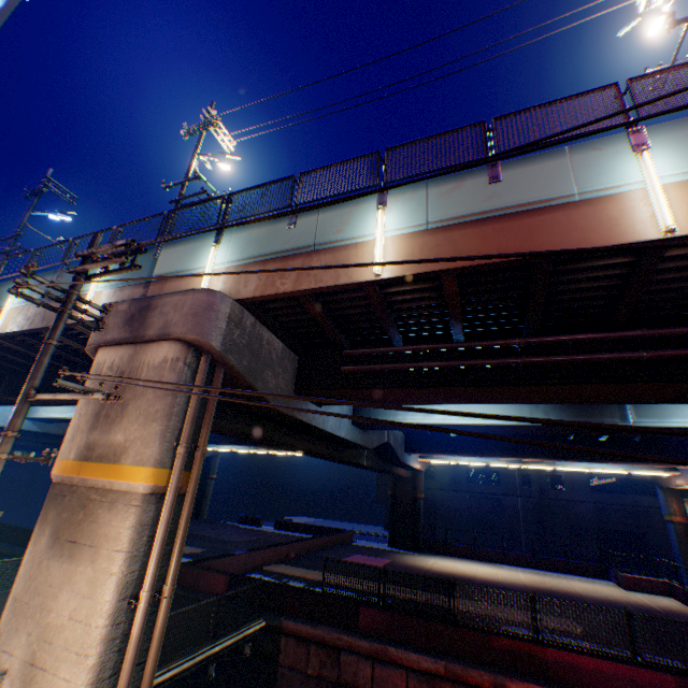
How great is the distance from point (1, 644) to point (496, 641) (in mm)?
12799

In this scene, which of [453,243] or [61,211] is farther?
[61,211]

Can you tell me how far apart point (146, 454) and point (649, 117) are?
9172 millimetres

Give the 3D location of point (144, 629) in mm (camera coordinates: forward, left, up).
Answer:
(6324, 3666, -5247)

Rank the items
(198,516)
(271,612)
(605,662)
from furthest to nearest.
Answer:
(198,516) → (271,612) → (605,662)

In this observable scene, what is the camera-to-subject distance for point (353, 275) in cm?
787

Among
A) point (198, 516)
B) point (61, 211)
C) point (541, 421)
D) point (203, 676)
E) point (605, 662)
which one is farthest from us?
point (198, 516)

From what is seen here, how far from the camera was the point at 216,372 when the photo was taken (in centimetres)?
863

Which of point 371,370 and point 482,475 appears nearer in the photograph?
point 371,370

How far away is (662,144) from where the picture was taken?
20.8 feet

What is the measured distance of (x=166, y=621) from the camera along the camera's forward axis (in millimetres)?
6730

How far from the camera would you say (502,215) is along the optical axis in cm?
704

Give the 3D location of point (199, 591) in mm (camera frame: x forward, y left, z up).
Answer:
(15164, 6374, -10923)

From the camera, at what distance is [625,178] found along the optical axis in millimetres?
6344

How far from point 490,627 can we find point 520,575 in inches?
688

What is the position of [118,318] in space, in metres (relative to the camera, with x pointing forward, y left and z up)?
(9.16, 5.99, 0.67)

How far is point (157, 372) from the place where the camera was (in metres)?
7.92

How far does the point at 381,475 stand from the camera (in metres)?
45.8

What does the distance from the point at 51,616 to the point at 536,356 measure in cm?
1167

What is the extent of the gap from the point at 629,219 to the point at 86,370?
19883 millimetres

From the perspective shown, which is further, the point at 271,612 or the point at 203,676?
the point at 271,612

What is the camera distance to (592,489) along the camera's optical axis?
3762cm

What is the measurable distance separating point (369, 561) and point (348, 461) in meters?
10.6
